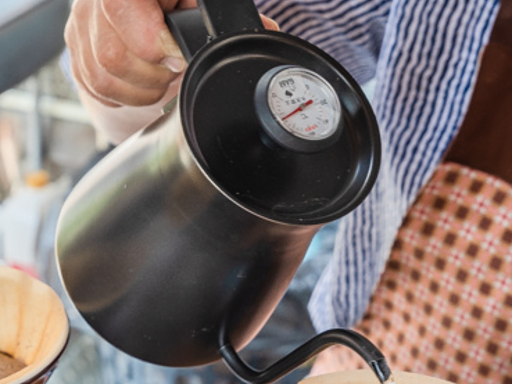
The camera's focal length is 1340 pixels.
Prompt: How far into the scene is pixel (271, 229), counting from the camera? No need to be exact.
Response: Looks like 51 centimeters.

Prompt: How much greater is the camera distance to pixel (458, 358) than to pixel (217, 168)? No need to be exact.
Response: Roughly 32 centimeters farther from the camera.

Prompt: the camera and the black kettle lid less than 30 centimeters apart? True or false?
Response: false

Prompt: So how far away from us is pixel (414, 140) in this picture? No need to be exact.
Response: 82 centimeters or so.

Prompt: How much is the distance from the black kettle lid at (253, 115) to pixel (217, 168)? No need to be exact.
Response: Looks like 3 centimeters.

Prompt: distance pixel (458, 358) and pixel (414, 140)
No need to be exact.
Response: Somewhere around 14 centimeters.

